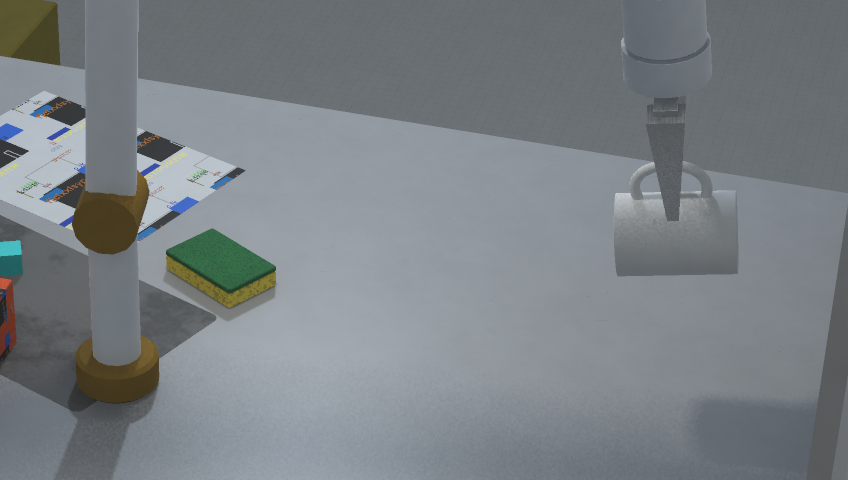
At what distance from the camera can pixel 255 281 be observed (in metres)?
2.477

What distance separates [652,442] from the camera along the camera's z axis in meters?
2.300

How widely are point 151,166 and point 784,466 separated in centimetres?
82.1

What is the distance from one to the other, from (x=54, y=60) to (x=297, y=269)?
207.3 cm

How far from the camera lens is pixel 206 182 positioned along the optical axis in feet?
8.759

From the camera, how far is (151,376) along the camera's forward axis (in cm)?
232.5

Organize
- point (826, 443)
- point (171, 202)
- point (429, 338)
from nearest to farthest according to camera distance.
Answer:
point (826, 443)
point (429, 338)
point (171, 202)

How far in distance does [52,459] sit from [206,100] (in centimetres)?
69.1

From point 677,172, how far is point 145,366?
55.8 cm

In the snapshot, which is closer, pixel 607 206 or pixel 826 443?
pixel 826 443

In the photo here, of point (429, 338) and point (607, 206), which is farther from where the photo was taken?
point (607, 206)

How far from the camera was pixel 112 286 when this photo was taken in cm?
226.5

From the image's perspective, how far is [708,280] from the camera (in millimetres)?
2540

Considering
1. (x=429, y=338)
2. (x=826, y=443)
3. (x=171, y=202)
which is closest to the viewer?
(x=826, y=443)

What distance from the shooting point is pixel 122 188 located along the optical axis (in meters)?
2.211

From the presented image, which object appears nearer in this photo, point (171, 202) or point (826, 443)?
point (826, 443)

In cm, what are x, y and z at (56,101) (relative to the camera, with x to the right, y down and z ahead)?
(-42.6, -16.1, 281.0)

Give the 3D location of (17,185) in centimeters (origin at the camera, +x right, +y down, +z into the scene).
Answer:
(-44.5, -6.0, 265.0)

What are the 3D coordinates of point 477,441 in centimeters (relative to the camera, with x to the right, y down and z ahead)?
(5.1, 19.1, 229.2)

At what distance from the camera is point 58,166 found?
2687 mm

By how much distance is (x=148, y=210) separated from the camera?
2.617 metres

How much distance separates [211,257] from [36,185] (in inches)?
10.51

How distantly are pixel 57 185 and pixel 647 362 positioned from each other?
2.275ft
